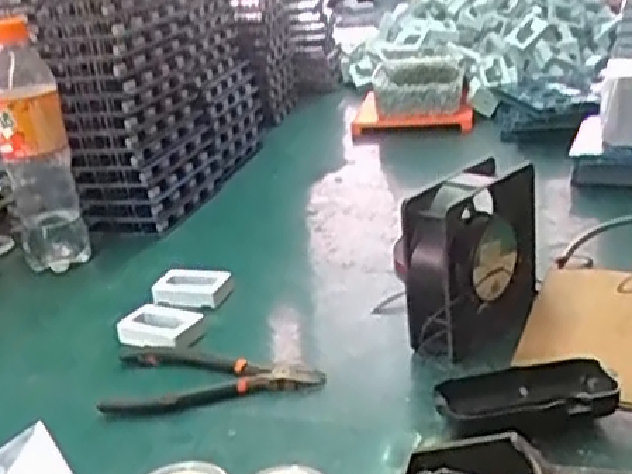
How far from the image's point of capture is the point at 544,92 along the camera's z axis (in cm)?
116.4

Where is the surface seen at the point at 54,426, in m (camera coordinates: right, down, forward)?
(-0.180, 0.131, 0.606)

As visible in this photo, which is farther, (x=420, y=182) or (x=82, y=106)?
(x=420, y=182)

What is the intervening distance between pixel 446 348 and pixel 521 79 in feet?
2.389

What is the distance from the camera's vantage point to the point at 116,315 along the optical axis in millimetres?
754

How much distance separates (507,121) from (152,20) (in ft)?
1.629

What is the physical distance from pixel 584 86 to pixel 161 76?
64.6cm

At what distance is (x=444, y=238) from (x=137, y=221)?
42.2 cm

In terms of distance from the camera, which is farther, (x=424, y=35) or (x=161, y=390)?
(x=424, y=35)

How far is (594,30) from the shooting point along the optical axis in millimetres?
1458

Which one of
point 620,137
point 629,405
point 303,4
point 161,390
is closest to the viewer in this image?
point 629,405

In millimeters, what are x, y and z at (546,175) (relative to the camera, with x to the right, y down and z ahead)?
(262, -70, 986)

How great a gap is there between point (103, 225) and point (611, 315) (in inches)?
21.48

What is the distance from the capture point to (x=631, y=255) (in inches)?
33.58

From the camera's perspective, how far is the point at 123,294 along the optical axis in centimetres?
79.5

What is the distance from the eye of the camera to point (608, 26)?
1.416 meters

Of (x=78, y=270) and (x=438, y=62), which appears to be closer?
(x=78, y=270)

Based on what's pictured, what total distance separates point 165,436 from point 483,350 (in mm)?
234

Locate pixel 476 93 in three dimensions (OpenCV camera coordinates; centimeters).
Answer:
(23.3, -20.8, 126.2)

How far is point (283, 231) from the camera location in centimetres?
91.3

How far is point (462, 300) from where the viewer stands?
627 millimetres

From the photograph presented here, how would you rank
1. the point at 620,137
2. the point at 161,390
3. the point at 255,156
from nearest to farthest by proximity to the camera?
the point at 161,390
the point at 620,137
the point at 255,156

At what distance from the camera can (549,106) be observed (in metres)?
1.108
